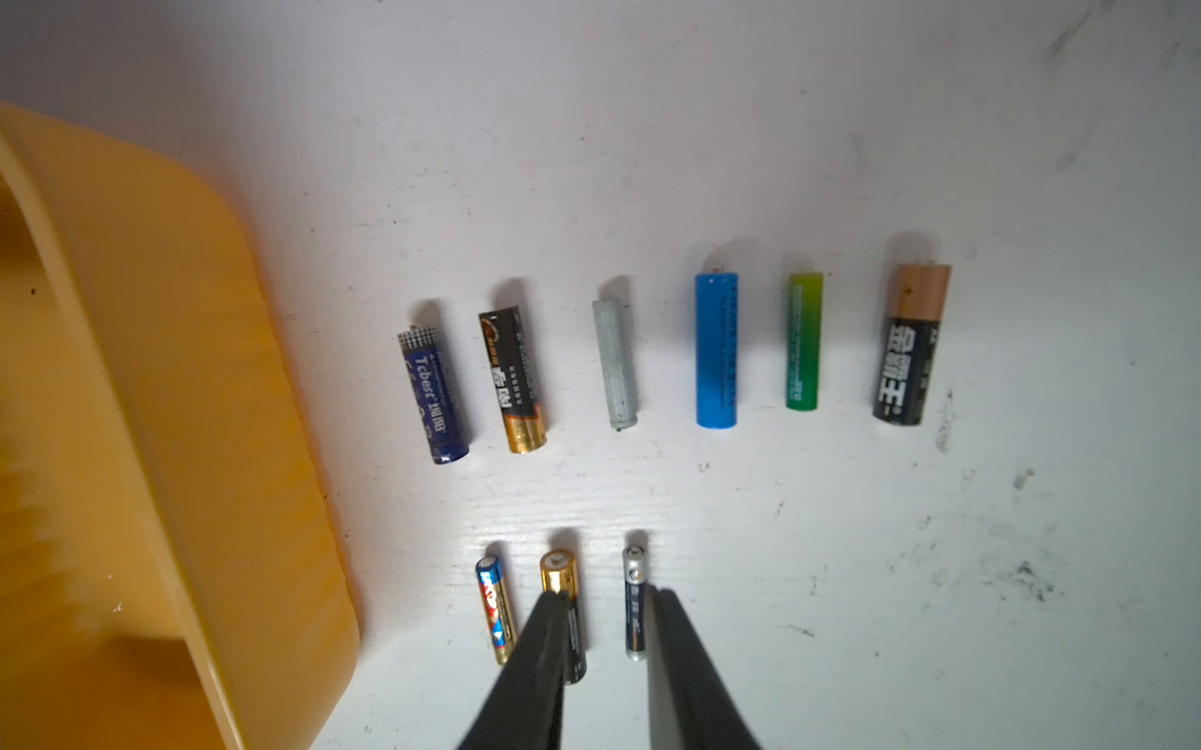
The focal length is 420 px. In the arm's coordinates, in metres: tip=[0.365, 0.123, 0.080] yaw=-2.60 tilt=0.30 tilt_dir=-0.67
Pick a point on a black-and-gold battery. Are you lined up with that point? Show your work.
Black-and-gold battery: at (552, 566)
Going straight down, the gripper lands at: (621, 480)
Gap right in the image: about -0.026 m
Gap up in the image: about -0.029 m
Image right, in the arm's axes = (cos(yaw), sin(yaw)) = (cos(-2.60), sin(-2.60)) = (-0.857, -0.516)
Image up, in the arm's axes = (-sin(yaw), cos(yaw)) = (0.516, -0.857)
Move = gap right * image right + gap up * image up = -0.026 * (-0.857, -0.516) + (-0.029) * (0.516, -0.857) = (0.007, 0.038) m
Target = tip + move = (0.365, 0.123) + (0.007, 0.038) = (0.372, 0.161) m
Length of the move = sqrt(0.007^2 + 0.038^2) = 0.039 m
Lined up (within 0.02 m)? 0.039 >= 0.02, so no
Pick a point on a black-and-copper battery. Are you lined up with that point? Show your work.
Black-and-copper battery: at (919, 279)
Going straight down, the gripper lands at: (621, 480)
Gap right in the image: about 0.090 m
Gap up in the image: about 0.071 m
Image right, in the arm's axes = (cos(yaw), sin(yaw)) = (cos(-2.60), sin(-2.60)) = (-0.857, -0.516)
Image up, in the arm's axes = (-sin(yaw), cos(yaw)) = (0.516, -0.857)
Move = gap right * image right + gap up * image up = 0.090 * (-0.857, -0.516) + 0.071 * (0.516, -0.857) = (-0.040, -0.107) m
Target = tip + move = (0.365, 0.123) + (-0.040, -0.107) = (0.325, 0.016) m
Length of the move = sqrt((-0.040)^2 + (-0.107)^2) = 0.114 m
Lined up (within 0.02 m)? 0.114 >= 0.02, so no
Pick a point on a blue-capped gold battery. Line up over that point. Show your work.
Blue-capped gold battery: at (490, 576)
Going straight down, the gripper lands at: (621, 480)
Gap right in the image: about -0.051 m
Gap up in the image: about -0.037 m
Image right, in the arm's axes = (cos(yaw), sin(yaw)) = (cos(-2.60), sin(-2.60)) = (-0.857, -0.516)
Image up, in the arm's axes = (-sin(yaw), cos(yaw)) = (0.516, -0.857)
Move = gap right * image right + gap up * image up = -0.051 * (-0.857, -0.516) + (-0.037) * (0.516, -0.857) = (0.025, 0.058) m
Target = tip + move = (0.365, 0.123) + (0.025, 0.058) = (0.390, 0.181) m
Length of the move = sqrt(0.025^2 + 0.058^2) = 0.063 m
Lined up already (within 0.02 m)? 0.063 >= 0.02, so no
